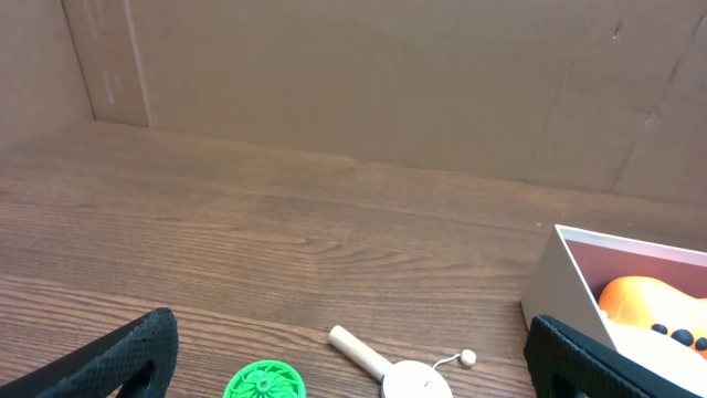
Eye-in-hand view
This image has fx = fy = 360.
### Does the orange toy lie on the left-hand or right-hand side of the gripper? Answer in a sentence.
It's right for the orange toy.

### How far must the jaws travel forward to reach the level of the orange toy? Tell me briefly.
5.6 inches in the pointing direction.

